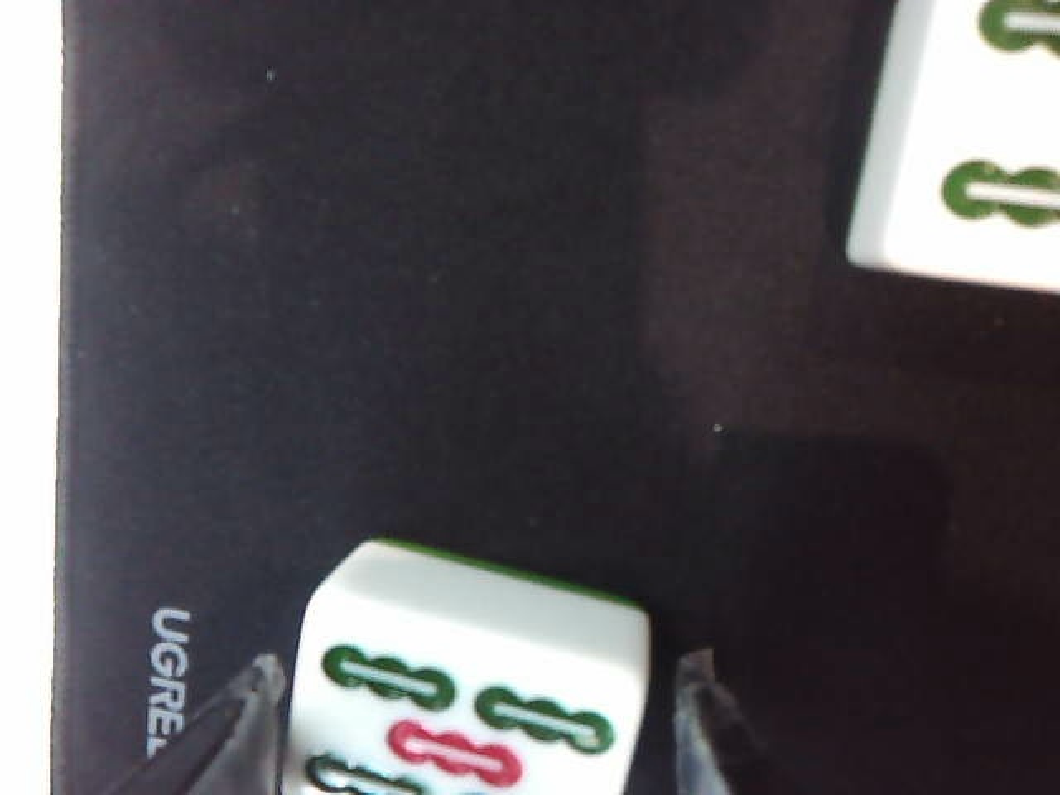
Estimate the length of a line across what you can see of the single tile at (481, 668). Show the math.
True span ≈ 4.4 cm
Edge pixels: (295, 668), (648, 668)
Apparent span = 648 - 295 = 353 px
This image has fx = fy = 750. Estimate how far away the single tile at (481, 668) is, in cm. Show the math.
Distance from the camera = focal length * true span / apparent span = 750 * 4.4 / 353 = 9.3 cm
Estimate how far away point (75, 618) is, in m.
0.13
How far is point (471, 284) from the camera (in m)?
0.11
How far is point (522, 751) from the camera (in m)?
0.09
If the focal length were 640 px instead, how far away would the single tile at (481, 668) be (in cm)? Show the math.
Distance from the camera = focal length * true span / apparent span = 640 * 4.4 / 353 = 8.0 cm
